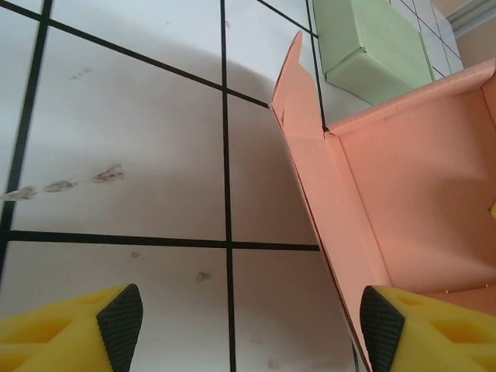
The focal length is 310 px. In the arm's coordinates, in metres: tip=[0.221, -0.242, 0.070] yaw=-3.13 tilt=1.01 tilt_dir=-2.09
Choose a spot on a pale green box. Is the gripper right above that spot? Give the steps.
Pale green box: at (374, 57)
Where the gripper would land: (163, 300)
Gap right in the picture ≈ 0.149 m
Gap up in the picture ≈ 0.192 m
Picture right, in the arm's axes = (cos(yaw), sin(yaw)) = (cos(-3.13), sin(-3.13)) = (-1.000, -0.012)
Picture up, in the arm's axes = (-sin(yaw), cos(yaw)) = (0.012, -1.000)
Move = gap right × picture right + gap up × picture up = 0.149 × (-1.000, -0.012) + 0.192 × (0.012, -1.000) = (-0.147, -0.194) m
Target = tip + move = (0.221, -0.242) + (-0.147, -0.194) = (0.074, -0.436) m
Distance to move = √((-0.147)² + (-0.194)²) = 0.243 m
Lined up (within 0.02 m)? 0.243 ≥ 0.02, so no
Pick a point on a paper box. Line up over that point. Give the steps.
Paper box: at (397, 182)
Where the gripper would land: (163, 300)
Gap right in the picture ≈ 0.148 m
Gap up in the picture ≈ 0.078 m
Picture right, in the arm's axes = (cos(yaw), sin(yaw)) = (cos(-3.13), sin(-3.13)) = (-1.000, -0.012)
Picture up, in the arm's axes = (-sin(yaw), cos(yaw)) = (0.012, -1.000)
Move = gap right × picture right + gap up × picture up = 0.148 × (-1.000, -0.012) + 0.078 × (0.012, -1.000) = (-0.147, -0.080) m
Target = tip + move = (0.221, -0.242) + (-0.147, -0.080) = (0.074, -0.322) m
Distance to move = √((-0.147)² + (-0.080)²) = 0.167 m
Lined up before moving (within 0.02 m)? 0.167 ≥ 0.02, so no
